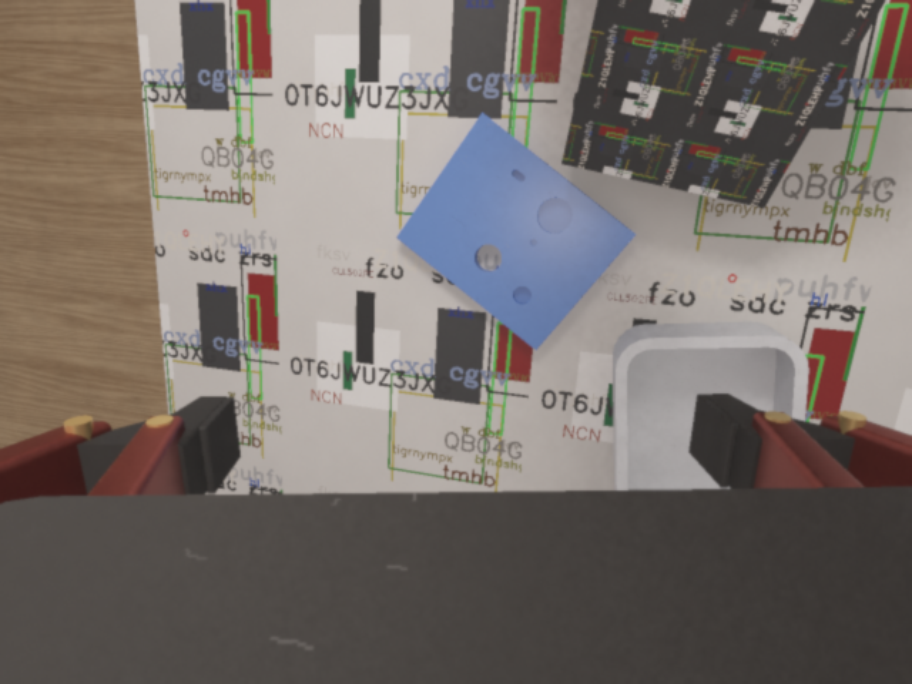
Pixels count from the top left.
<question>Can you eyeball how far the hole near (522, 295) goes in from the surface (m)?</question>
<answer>approx. 0.006 metres</answer>
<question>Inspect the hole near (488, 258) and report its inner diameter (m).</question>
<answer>approx. 0.022 metres</answer>
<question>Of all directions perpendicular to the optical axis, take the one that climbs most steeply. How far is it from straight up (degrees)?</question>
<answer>approx. 71 degrees</answer>
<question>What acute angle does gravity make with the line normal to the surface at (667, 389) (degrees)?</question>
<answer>approx. 0 degrees</answer>
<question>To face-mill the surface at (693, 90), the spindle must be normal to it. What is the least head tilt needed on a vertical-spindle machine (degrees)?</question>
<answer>approx. 35 degrees</answer>
